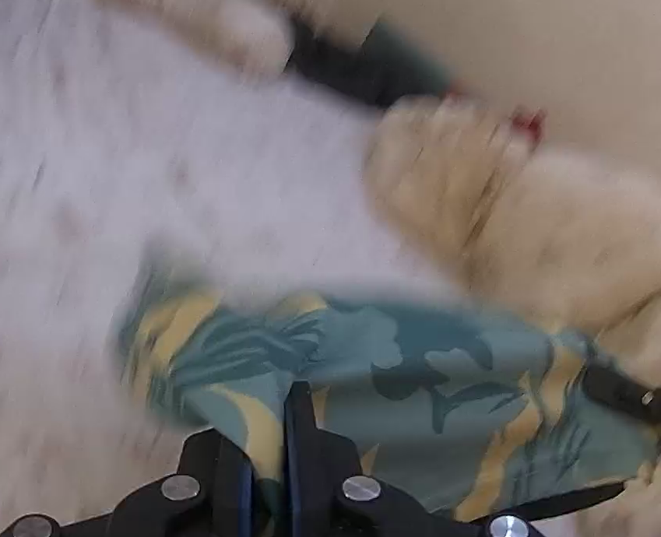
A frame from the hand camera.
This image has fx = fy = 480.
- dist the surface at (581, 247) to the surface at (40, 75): 101.0 cm
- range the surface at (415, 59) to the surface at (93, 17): 99.5 cm
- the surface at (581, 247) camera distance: 76.6 cm
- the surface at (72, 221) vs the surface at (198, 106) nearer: the surface at (72, 221)
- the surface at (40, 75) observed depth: 69.9 cm
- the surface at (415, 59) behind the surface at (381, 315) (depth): 130.4 cm
